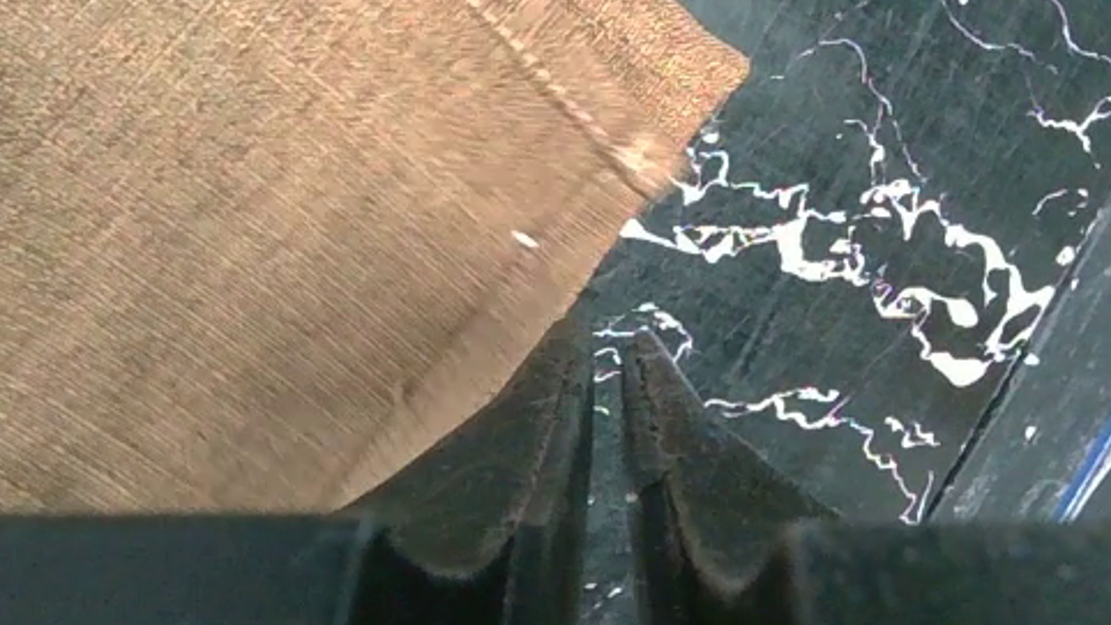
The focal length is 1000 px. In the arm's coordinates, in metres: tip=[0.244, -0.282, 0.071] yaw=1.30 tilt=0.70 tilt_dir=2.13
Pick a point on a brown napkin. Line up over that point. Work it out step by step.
Brown napkin: pixel (185, 107)
Spot straight below the gripper: (488, 242)
Offset right in the image ≈ -0.048 m
Offset up in the image ≈ 0.030 m
Image right, in the arm's axes = (cos(yaw), sin(yaw)) = (cos(1.30), sin(1.30)) = (0.267, 0.964)
Image up, in the arm's axes = (-sin(yaw), cos(yaw)) = (-0.964, 0.267)
Move = offset right × image right + offset up × image up = -0.048 × (0.267, 0.964) + 0.030 × (-0.964, 0.267) = (-0.042, -0.038) m
Target = tip + move = (0.244, -0.282) + (-0.042, -0.038) = (0.202, -0.320) m
Length of the move = √((-0.042)² + (-0.038)²) = 0.057 m
Lined up to begin with (within 0.02 m)? 0.057 ≥ 0.02, so no
